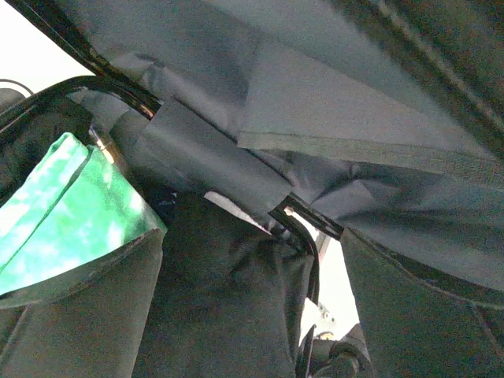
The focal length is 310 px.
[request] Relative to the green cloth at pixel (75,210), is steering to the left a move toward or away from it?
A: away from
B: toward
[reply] B: toward
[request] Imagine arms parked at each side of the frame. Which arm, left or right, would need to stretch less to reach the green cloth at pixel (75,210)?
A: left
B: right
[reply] A: left
